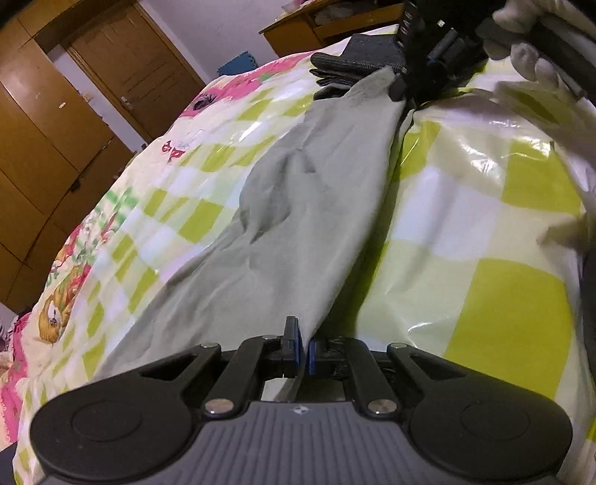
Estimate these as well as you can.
**Is the spot at [85, 169] or is the spot at [168, 78] the farther one from the camera? Use a full sentence.**
When the spot at [85, 169] and the spot at [168, 78] are compared by camera distance, the farther is the spot at [168, 78].

**Can you see whether the spot at [177, 335] or the spot at [363, 131] is farther from the camera? Use a full sentence.**
Between the spot at [177, 335] and the spot at [363, 131], the one lying at greater depth is the spot at [363, 131].

**the depth at the spot at [297, 195], in millimeters? Use a full sentence.**
The spot at [297, 195] appears at a camera distance of 213 mm.

